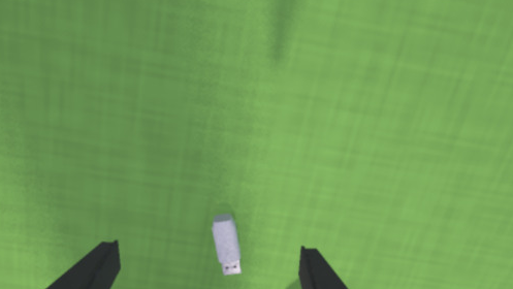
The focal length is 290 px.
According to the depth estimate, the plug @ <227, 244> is 18cm from the camera.
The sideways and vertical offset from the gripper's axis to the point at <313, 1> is 5cm right and 10cm up.
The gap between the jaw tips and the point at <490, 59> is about 18cm.
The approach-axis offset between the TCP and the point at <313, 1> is 7cm.
